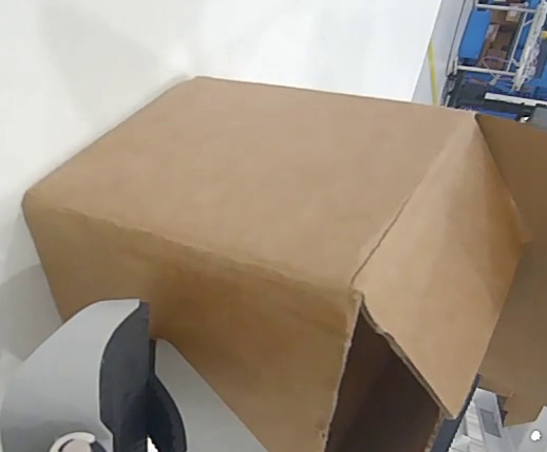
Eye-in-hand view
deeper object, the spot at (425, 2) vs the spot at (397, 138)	the spot at (425, 2)
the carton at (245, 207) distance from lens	11.2 cm
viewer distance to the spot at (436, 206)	12.6 cm
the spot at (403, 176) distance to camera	12.3 cm
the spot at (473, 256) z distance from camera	14.1 cm
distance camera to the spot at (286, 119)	14.5 cm
